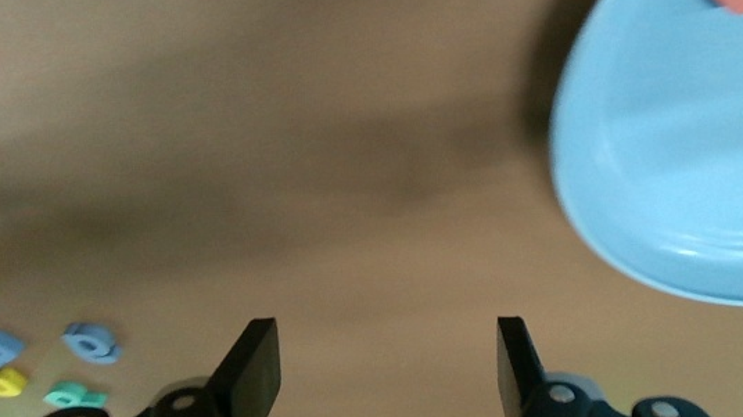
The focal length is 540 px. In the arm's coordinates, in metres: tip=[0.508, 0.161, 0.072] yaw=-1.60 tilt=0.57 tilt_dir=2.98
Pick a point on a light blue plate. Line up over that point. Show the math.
Light blue plate: at (707, 125)
Where the gripper would land: (410, 171)
Offset right in the picture ≈ 0.109 m
Offset up in the picture ≈ 0.032 m
Picture right, in the arm's axes = (cos(yaw), sin(yaw)) = (cos(-1.60), sin(-1.60)) = (-0.029, -1.000)
Picture up, in the arm's axes = (-sin(yaw), cos(yaw)) = (1.000, -0.029)
Move = offset right · picture right + offset up · picture up = 0.109 · (-0.029, -1.000) + 0.032 · (1.000, -0.029) = (0.029, -0.110) m
Goal = tip + move = (0.508, 0.161) + (0.029, -0.110) = (0.537, 0.051) m
Distance to move = √(0.029² + (-0.110)²) = 0.114 m
Lined up before the move (within 0.02 m)? 0.114 ≥ 0.02, so no
